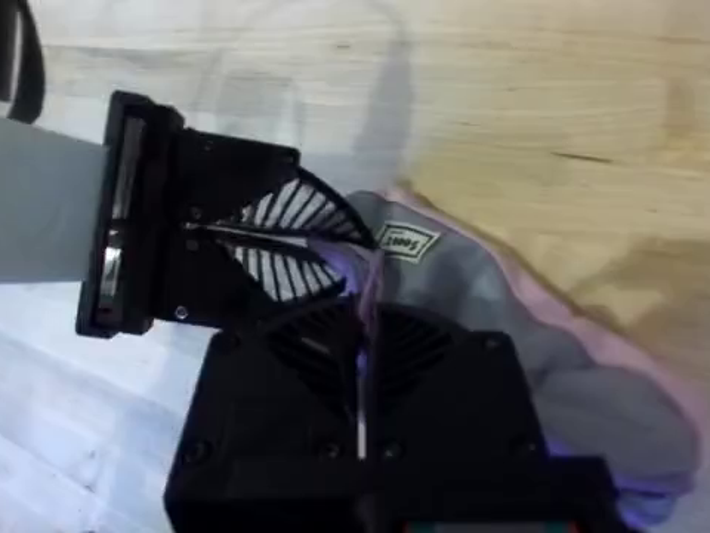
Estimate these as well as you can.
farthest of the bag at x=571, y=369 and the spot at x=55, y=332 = spot at x=55, y=332
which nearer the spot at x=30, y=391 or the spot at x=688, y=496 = spot at x=688, y=496
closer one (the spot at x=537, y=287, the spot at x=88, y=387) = spot at x=537, y=287
